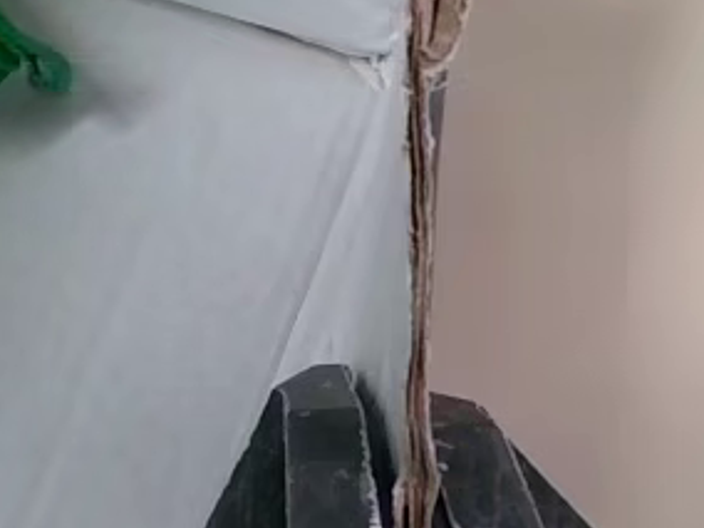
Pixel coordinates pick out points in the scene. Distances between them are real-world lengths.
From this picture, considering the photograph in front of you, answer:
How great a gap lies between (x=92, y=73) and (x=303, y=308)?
6.1cm

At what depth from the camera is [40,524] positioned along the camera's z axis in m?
0.155

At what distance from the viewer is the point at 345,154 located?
18.6 centimetres

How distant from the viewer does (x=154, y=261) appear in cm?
17.4

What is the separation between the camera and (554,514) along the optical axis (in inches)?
2.85

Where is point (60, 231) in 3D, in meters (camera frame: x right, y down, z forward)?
(-0.052, -0.006, 0.174)

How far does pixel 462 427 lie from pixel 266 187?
10.9 centimetres

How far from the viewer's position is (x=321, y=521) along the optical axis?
67 millimetres

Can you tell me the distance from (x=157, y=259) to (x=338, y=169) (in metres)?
0.037

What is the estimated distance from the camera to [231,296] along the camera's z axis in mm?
173

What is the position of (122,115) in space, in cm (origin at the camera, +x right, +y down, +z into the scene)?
(-4.3, -2.7, 18.4)

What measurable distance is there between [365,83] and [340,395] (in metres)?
0.119

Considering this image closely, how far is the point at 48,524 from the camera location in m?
0.155

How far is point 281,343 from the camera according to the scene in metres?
0.171

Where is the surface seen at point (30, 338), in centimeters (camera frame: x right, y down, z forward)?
(-5.6, 1.3, 16.6)

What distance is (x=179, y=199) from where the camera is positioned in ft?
0.588

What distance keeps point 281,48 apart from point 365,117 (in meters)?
0.022
